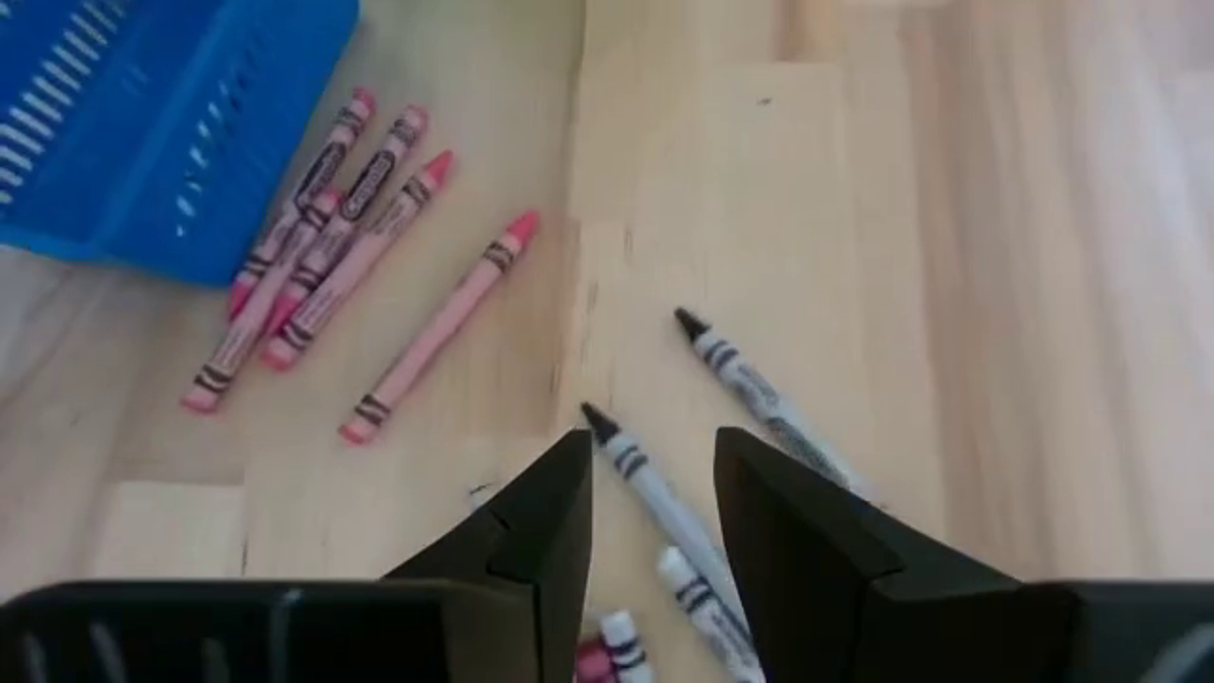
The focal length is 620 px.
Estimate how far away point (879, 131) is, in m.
0.20
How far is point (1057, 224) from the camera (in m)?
0.19
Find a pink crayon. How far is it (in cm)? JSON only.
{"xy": [372, 410], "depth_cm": 18.2}
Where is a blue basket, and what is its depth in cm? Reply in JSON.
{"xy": [137, 67], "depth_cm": 23.7}
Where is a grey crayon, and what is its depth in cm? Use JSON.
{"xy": [769, 406], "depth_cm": 17.5}
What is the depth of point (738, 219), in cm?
19.8
